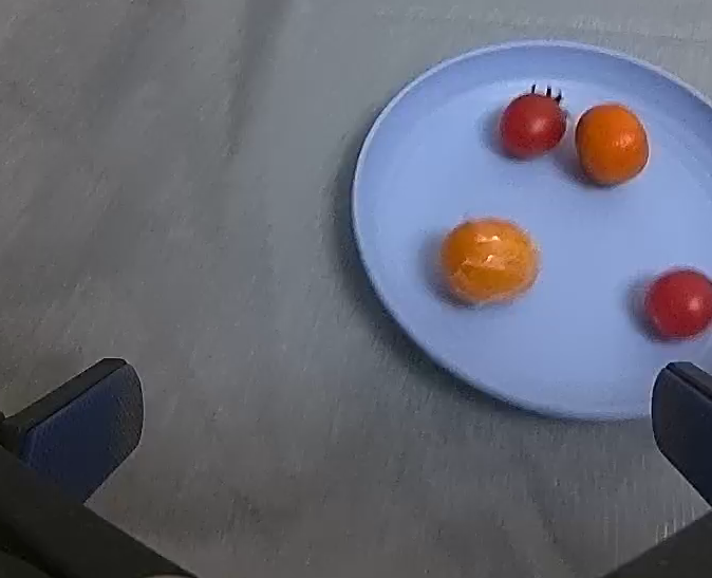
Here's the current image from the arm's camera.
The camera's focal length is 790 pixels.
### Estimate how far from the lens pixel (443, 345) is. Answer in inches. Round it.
13 inches

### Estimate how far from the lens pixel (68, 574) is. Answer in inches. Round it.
3 inches

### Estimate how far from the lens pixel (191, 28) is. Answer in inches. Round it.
12 inches

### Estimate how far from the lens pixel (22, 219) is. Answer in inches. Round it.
9 inches

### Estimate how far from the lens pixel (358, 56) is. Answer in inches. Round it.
16 inches

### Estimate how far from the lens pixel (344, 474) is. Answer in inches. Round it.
12 inches

